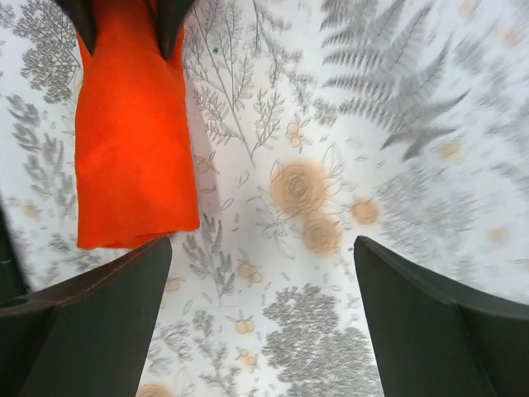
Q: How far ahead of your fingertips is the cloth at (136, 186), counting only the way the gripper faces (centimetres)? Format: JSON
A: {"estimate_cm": 6}
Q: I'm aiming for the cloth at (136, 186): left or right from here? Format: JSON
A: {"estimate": "left"}
